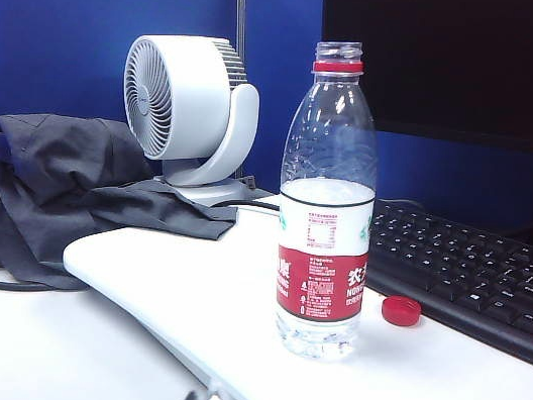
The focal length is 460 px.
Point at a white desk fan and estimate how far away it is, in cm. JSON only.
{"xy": [184, 110], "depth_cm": 68.3}
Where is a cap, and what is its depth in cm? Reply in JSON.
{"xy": [401, 311], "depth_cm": 39.6}
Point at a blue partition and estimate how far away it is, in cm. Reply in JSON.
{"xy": [37, 38], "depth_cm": 73.3}
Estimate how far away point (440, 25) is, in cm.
46.9
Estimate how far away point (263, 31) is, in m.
0.901
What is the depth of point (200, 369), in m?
0.369
